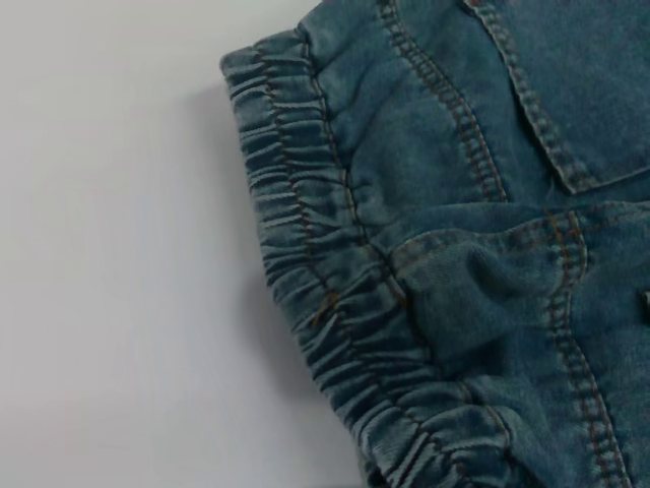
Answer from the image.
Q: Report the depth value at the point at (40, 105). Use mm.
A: 316
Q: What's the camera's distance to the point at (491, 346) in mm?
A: 235
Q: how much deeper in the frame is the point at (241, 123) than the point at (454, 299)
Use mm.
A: 42
